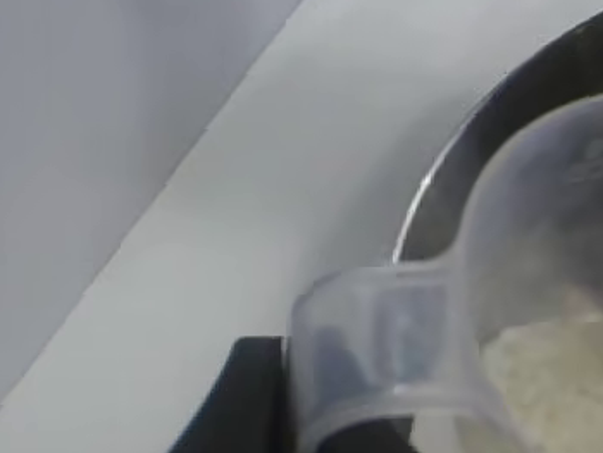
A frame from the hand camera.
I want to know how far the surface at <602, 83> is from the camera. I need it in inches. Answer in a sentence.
In this image, the depth of the surface at <602, 83> is roughly 11.5 inches.
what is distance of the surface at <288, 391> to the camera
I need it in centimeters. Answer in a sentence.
The surface at <288, 391> lies at roughly 10.2 centimeters from the camera.
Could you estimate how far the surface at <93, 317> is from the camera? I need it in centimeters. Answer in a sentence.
In camera coordinates, the surface at <93, 317> has a depth of 43.6 centimeters.
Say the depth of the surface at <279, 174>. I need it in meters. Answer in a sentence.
The z-distance from the camera to the surface at <279, 174> is 0.427 meters.
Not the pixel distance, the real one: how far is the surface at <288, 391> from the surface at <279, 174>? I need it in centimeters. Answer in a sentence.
The surface at <279, 174> lies at a distance from the surface at <288, 391> of about 32.8 centimeters.
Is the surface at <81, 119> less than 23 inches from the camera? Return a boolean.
True
